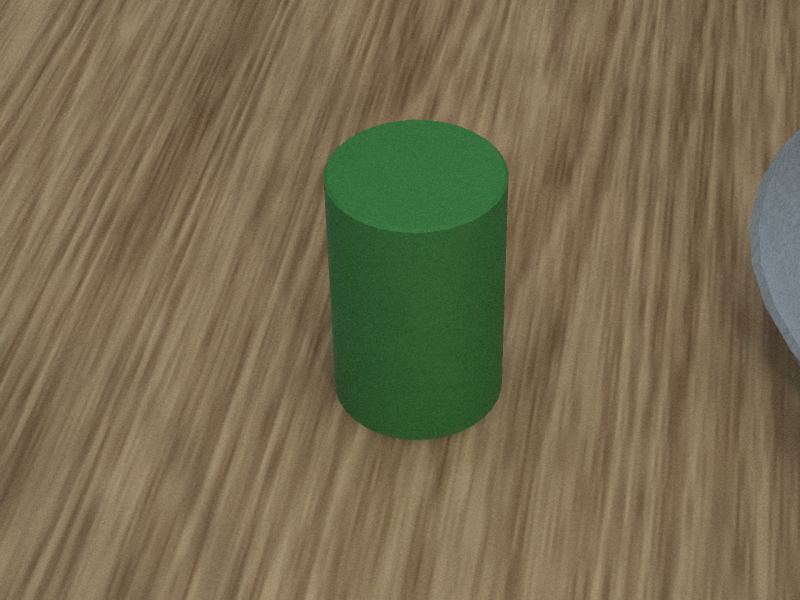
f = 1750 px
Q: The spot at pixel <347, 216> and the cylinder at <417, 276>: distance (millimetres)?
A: roughly 27 mm
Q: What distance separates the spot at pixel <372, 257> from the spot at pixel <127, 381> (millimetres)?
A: About 116 mm, straight-line.
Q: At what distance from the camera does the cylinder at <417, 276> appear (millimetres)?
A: The depth is 518 mm.
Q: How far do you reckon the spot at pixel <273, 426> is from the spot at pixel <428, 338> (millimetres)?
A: Roughly 68 mm.
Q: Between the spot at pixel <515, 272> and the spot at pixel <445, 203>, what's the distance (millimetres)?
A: My estimate is 116 mm.
